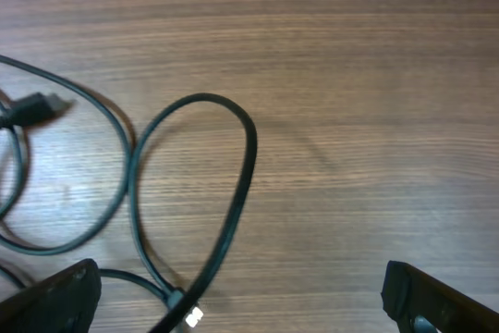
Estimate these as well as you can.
<question>Relative to the gripper's current aim, how far over and up or down is the plug @ [34, 109]? In centimetres, please. Answer in a sentence.</question>
<answer>In its own frame, the gripper should go toward the plug @ [34, 109] by 17 centimeters to the left and 1 centimeter up.</answer>
<question>Estimate how much forward motion is left before the fingertips come level with the plug @ [34, 109]. In centimetres, please. Answer in a sentence.</question>
<answer>In the gripper's forward direction, the gap from the tips to the plug @ [34, 109] measures 16 centimeters.</answer>
